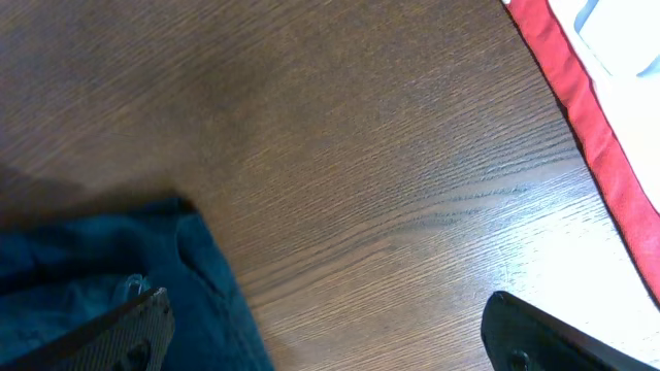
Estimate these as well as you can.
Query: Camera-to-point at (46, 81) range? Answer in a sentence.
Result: The camera is 10.2 inches from the point at (46, 81).
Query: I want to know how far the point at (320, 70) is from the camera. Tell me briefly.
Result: About 9.1 inches from the camera.
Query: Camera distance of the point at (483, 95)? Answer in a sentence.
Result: It's 8.6 inches away.
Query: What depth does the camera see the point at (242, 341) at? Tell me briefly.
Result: Estimated at 10.6 inches.
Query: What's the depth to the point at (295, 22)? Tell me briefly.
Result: Maybe 9.0 inches.
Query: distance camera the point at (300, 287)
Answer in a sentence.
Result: The camera is 10.1 inches from the point at (300, 287).
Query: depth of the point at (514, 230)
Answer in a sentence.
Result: I'd say 9.0 inches.
